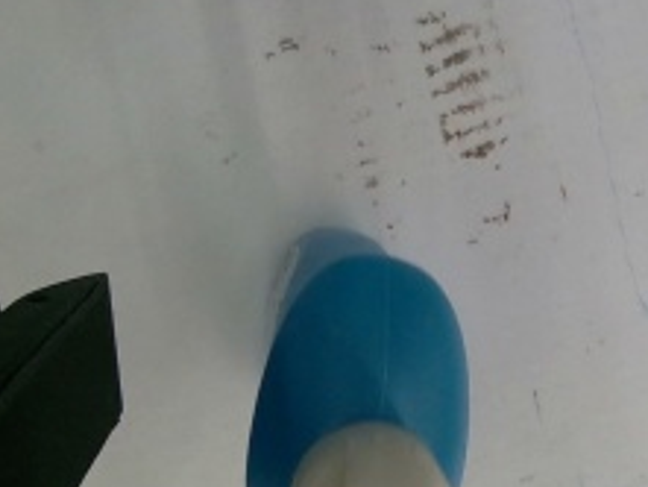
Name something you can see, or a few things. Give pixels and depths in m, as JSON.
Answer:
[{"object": "bottle", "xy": [365, 356], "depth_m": 0.142}]

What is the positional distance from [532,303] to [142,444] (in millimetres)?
204

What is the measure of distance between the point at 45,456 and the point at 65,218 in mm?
242

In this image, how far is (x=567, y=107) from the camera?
0.308 metres

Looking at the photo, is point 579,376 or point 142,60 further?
point 579,376

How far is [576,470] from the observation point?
1.056 ft

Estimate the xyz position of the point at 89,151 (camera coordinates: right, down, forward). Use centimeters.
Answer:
(-10.8, -4.2, 29.6)

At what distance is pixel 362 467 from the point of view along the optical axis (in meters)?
0.122

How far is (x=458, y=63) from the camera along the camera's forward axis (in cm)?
30.3

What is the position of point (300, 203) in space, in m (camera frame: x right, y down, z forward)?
(-0.011, -0.019, 0.304)

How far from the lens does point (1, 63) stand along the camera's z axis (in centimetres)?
29.1

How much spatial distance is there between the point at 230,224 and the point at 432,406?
182mm

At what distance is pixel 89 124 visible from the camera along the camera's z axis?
0.295 metres

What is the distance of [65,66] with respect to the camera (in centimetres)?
29.3

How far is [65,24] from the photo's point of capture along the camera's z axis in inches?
11.47

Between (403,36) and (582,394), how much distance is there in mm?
198
